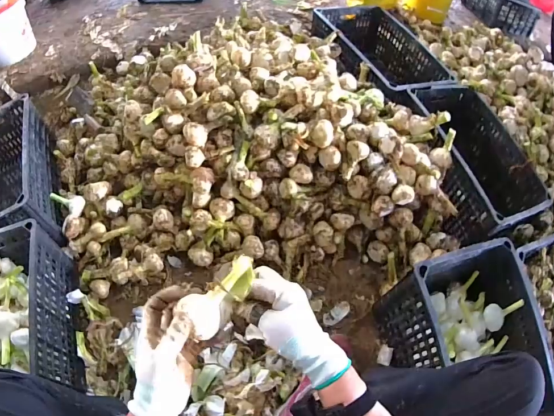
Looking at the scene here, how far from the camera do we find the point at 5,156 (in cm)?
88.2

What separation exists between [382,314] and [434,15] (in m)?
1.430

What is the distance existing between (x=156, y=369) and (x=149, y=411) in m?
0.052

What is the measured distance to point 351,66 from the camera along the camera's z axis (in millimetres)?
1023

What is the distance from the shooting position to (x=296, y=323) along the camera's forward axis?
36.3 cm

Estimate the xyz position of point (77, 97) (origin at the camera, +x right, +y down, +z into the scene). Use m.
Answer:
(-0.623, -0.373, 0.955)

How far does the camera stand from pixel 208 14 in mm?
1219

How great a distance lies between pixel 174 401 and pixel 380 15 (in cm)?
134.8

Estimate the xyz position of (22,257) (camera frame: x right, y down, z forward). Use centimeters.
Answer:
(-57.4, 10.5, 63.6)

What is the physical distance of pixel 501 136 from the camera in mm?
906

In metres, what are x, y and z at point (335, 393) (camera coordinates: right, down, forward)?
(0.071, 0.197, 0.340)

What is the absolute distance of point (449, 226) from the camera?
87.2 centimetres

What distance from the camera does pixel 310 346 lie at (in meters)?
0.355

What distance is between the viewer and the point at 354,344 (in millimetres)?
712

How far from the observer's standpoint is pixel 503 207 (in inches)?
35.53
